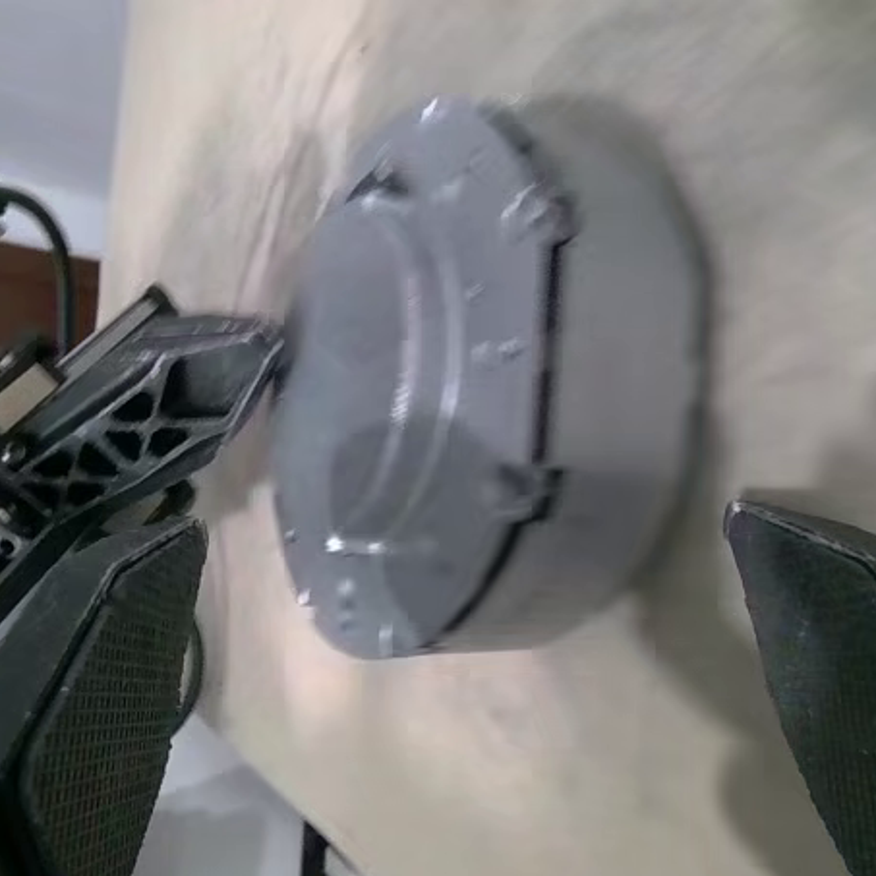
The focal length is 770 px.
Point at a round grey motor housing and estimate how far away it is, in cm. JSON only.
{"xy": [488, 410], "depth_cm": 9.5}
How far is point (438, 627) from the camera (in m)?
0.101
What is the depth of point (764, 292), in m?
0.096
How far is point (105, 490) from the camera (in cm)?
16.7
